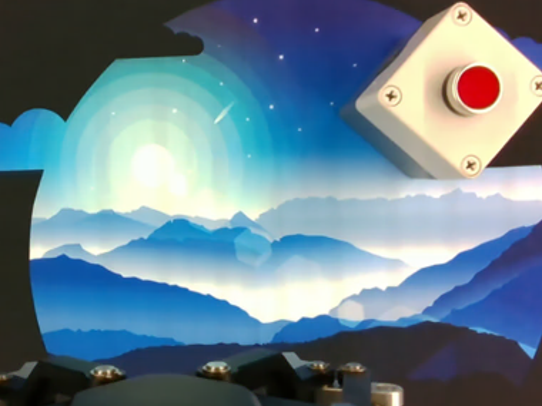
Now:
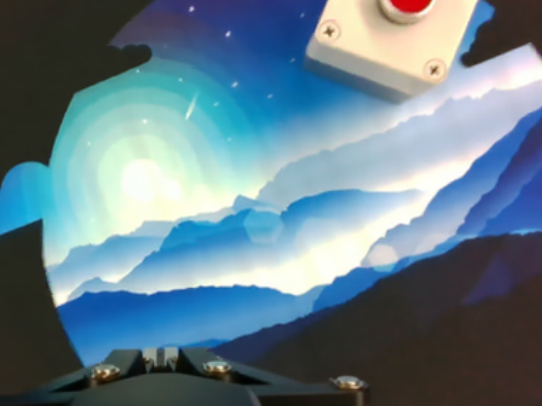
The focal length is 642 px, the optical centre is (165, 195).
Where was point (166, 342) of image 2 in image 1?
[126, 329]
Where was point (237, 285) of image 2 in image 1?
[209, 295]
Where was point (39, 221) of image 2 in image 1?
[39, 171]
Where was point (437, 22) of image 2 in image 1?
[488, 123]
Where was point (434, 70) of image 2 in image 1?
[470, 165]
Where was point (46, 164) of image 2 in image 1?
[64, 118]
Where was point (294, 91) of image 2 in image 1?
[323, 133]
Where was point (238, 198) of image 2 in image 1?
[238, 214]
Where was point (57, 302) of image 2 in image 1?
[32, 255]
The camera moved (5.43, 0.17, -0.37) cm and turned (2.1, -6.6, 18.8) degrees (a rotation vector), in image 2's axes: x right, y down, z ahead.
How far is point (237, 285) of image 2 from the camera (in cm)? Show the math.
In image 1: (209, 295)
Lens distortion: small
Corrected for the turn = (209, 295) rotated by (-2.1, 6.6, -18.8) degrees = (318, 289)
Shift in x = 318 − 237 = 81 px
Pixels from centre = 318 − 165 = 153 px
Depth = (focal length × move right − pixels from centre × move ahead) ÷ shift = (642 × 5.43 − 153 × (-0.37)) ÷ 81 = (3486.06 − (-56.61)) ÷ 81 = 3542.67 ÷ 81 = 43.7 cm
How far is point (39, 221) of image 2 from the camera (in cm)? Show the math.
In image 1: (39, 171)
Lens distortion: small
Corrected for the turn = (39, 171) rotated by (-2.1, 6.6, -18.8) degrees = (116, 224)
Shift in x = 116 − 39 = 77 px
Pixels from centre = 116 − 165 = -49 px
Depth = (focal length × move right − pixels from centre × move ahead) ÷ shift = (642 × 5.43 − (-49) × (-0.37)) ÷ 77 = (3486.06 − 18.13) ÷ 77 = 3467.93 ÷ 77 = 45.0 cm
